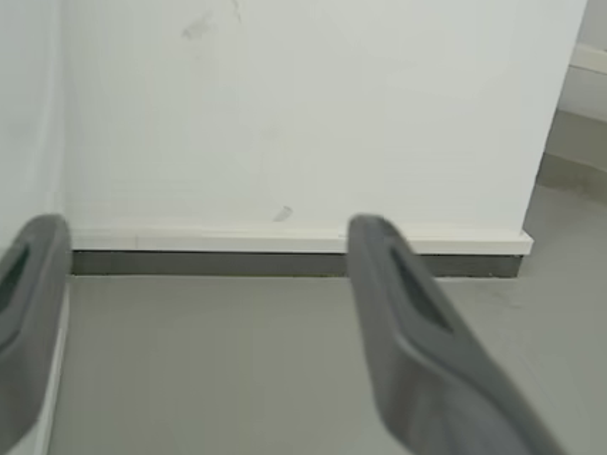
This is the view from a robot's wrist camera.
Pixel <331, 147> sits 38.8 in from the camera.
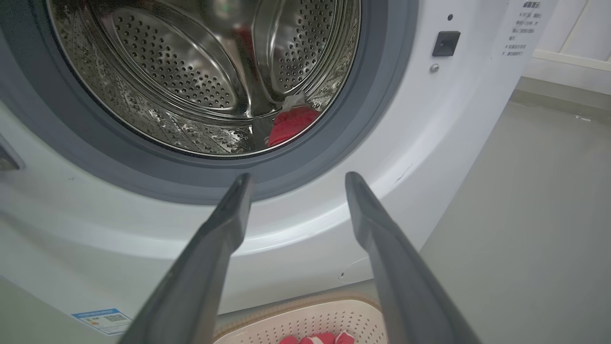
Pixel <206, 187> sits 10.7 in from the camera.
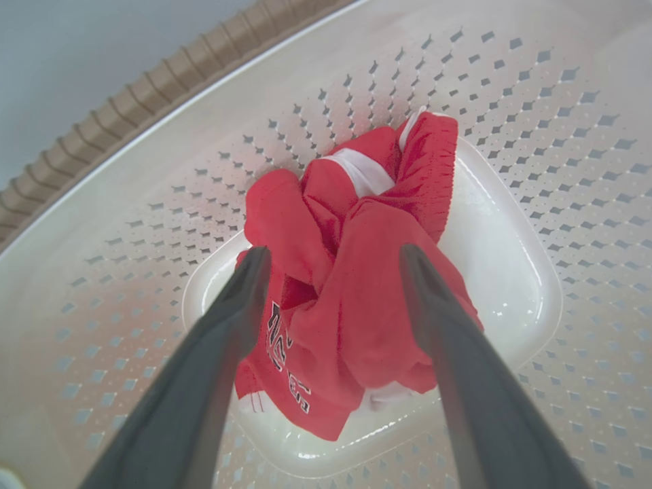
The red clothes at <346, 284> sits 5.6 in from the camera.
